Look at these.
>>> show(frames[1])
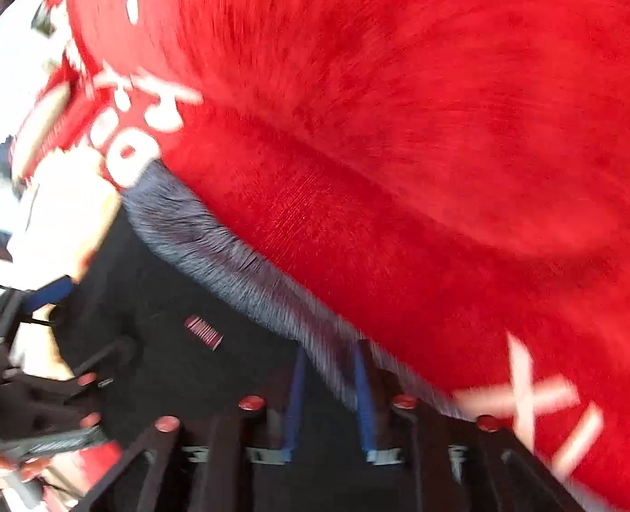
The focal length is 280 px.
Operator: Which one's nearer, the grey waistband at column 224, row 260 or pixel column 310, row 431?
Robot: pixel column 310, row 431
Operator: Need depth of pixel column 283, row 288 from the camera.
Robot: 15.5 centimeters
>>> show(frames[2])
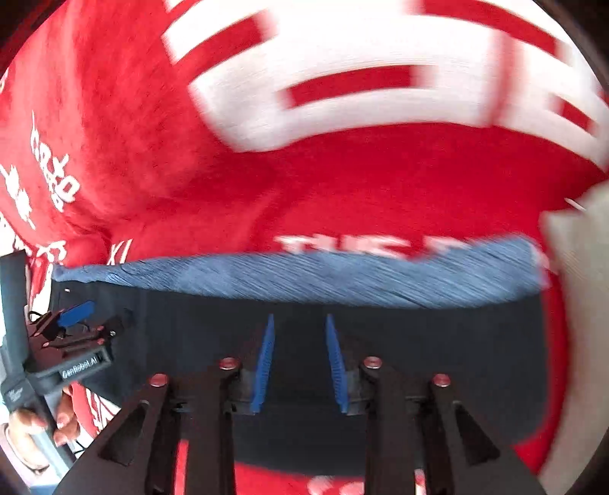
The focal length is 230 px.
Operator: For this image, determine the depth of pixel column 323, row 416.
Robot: 14.4 centimeters
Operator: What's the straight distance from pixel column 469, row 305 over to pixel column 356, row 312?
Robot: 8.8 centimeters
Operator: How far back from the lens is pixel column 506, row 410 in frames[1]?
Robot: 10.6 centimeters
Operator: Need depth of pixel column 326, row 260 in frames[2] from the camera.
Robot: 18.0 centimeters
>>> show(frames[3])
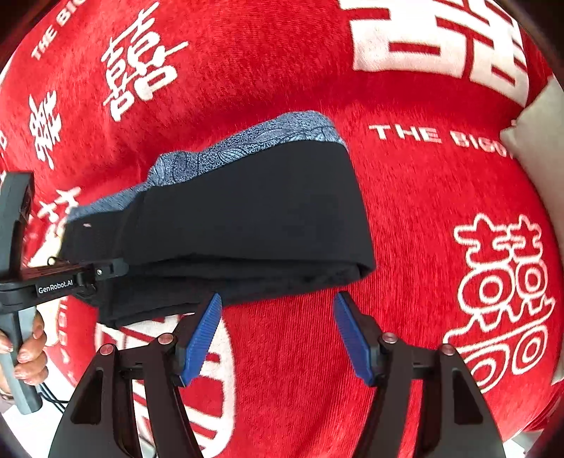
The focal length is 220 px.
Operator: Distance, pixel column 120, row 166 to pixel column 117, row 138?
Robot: 7.3 centimeters
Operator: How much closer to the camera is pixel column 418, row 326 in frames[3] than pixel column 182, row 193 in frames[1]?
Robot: 5.6 centimeters
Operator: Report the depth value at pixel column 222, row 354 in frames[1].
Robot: 14.8 centimeters
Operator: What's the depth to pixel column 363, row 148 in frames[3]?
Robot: 21.1 centimeters
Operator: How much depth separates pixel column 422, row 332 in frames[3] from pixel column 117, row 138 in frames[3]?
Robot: 12.4 centimeters
